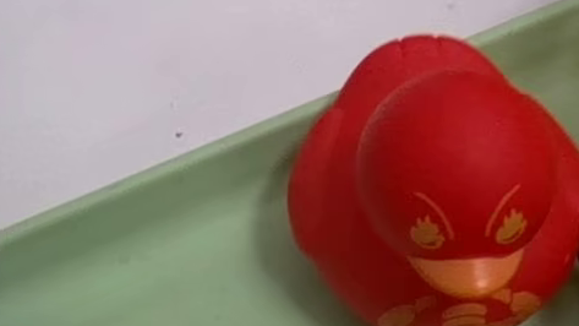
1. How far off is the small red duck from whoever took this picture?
About 0.102 m.
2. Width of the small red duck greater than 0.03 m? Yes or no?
Yes.
